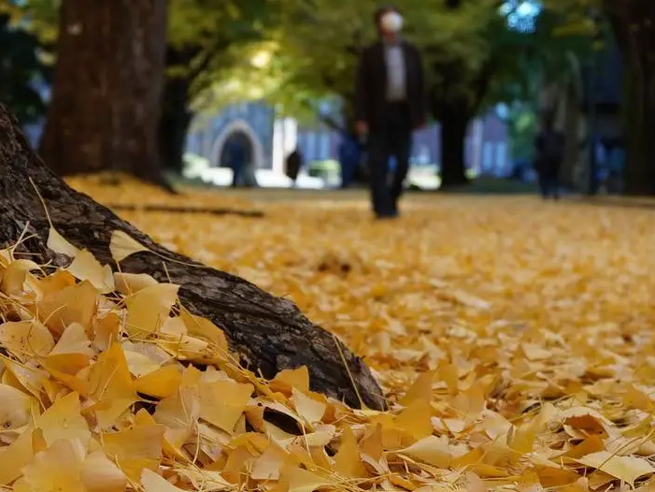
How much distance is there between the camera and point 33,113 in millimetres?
29250

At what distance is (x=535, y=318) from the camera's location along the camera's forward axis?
17.3 ft

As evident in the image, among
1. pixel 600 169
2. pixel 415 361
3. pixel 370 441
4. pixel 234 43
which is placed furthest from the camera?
pixel 600 169

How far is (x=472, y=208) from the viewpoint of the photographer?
17.9 metres

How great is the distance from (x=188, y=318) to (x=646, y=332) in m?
2.81

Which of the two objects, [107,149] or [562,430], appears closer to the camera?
[562,430]

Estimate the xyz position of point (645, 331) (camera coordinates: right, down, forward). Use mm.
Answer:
(1243, 335, 5246)

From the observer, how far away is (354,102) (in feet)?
39.8

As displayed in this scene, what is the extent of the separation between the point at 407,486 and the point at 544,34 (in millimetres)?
32261

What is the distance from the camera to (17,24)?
28.6 m

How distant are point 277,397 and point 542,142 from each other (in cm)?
2486

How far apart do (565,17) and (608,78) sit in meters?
16.1

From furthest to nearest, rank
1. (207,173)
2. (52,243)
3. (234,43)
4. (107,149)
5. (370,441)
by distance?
1. (207,173)
2. (234,43)
3. (107,149)
4. (52,243)
5. (370,441)

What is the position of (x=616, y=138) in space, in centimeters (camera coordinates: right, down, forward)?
(952, -352, 4448)

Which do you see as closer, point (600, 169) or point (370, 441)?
point (370, 441)

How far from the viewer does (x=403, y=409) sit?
8.92 feet

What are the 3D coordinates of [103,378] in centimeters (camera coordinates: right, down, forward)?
(-40, 23, 236)

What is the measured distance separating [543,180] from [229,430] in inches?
960

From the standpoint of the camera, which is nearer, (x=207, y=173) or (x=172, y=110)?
(x=172, y=110)

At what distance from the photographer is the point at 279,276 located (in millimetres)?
5724

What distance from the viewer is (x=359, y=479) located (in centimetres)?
230

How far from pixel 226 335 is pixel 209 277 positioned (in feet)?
0.85

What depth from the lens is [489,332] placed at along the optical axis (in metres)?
4.47
